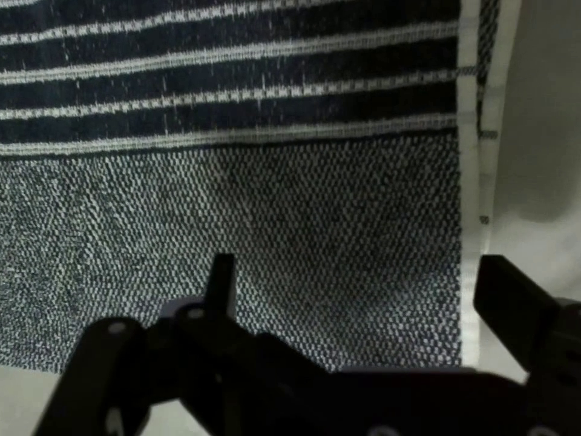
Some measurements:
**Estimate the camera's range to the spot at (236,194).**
About 22.3 centimeters.

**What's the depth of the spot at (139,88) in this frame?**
22.5 centimeters.

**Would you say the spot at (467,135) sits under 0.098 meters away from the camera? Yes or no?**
no

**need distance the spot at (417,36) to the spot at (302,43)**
Best guess: 5.0 centimeters.

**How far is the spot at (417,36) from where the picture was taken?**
The camera is 19.4 centimeters from the spot at (417,36).

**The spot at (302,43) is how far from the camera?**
That's 20.5 centimeters.

